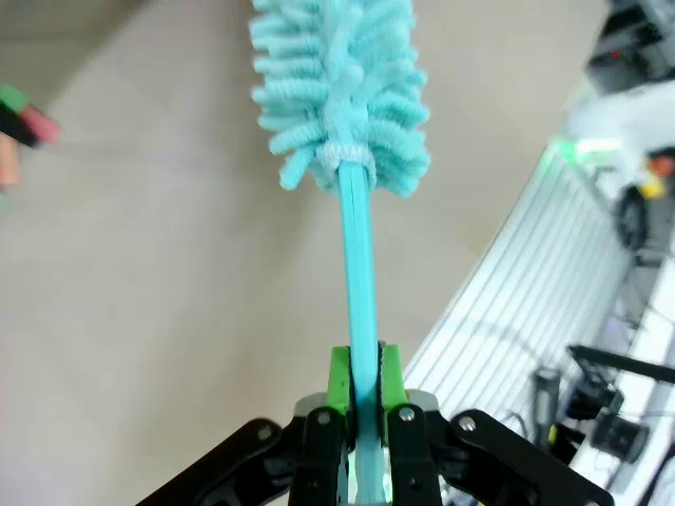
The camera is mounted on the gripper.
1. what depth is the spot at x=302, y=81 at
(A) 0.491 meters
(B) 0.122 meters
(C) 0.245 meters
B
2. What distance separates the duster handle at x=359, y=265 from the camera?
(A) 0.128 meters
(B) 0.072 meters
A
3. distance from camera to the spot at x=381, y=60?
(A) 0.016 meters
(B) 0.127 meters
(C) 0.031 meters
(D) 0.063 meters
B
4. Which one is closer up, the spot at x=614, y=98 or the spot at x=149, y=387?
(A) the spot at x=614, y=98
(B) the spot at x=149, y=387
B
5. Estimate how far from the lens the spot at x=513, y=45 is.
(A) 1.104 meters
(B) 0.387 meters
(C) 0.654 meters
(D) 1.865 meters
B
6. Depth comparison between the spot at x=641, y=268 and the spot at x=284, y=65: which is farther?
(A) the spot at x=641, y=268
(B) the spot at x=284, y=65
A
